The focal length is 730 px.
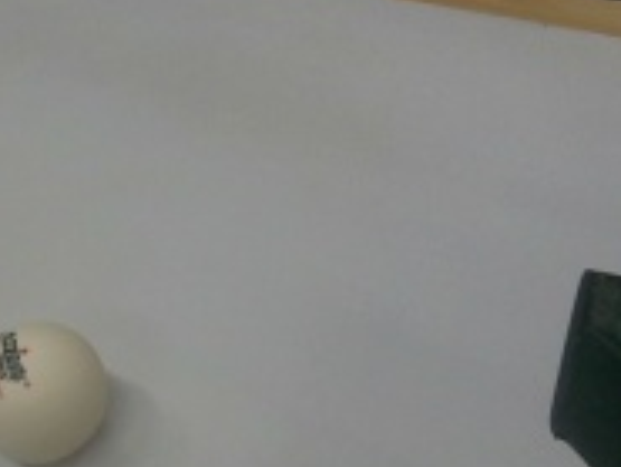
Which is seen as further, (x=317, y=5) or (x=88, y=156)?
(x=317, y=5)

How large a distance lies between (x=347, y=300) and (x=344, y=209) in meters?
0.051

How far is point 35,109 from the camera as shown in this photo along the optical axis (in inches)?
13.78

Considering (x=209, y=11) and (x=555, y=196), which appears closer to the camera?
(x=555, y=196)

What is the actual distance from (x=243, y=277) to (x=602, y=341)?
0.191 m

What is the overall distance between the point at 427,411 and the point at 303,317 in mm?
52

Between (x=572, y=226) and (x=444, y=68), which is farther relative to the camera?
(x=444, y=68)

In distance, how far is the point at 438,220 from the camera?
30.1 centimetres

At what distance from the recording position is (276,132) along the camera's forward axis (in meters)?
0.343

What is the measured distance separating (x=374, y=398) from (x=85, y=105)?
0.213 m

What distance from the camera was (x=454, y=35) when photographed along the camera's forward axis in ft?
1.387

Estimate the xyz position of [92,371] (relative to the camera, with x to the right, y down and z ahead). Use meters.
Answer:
(-0.060, 0.038, 0.194)

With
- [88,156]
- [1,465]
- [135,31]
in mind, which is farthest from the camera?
[135,31]

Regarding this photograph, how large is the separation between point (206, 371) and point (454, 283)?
0.096m

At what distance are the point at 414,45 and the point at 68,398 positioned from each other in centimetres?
29.4

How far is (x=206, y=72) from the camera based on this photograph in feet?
1.261

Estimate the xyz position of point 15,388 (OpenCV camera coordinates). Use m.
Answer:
(-0.077, 0.040, 0.179)

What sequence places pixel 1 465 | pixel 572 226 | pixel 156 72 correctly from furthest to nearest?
pixel 156 72, pixel 572 226, pixel 1 465

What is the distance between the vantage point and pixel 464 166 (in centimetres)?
32.9

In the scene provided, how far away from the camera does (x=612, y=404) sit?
87mm

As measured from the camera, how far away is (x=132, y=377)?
0.757 ft

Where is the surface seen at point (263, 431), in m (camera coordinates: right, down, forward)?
(-0.015, 0.060, 0.220)

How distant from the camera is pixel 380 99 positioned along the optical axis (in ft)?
1.207
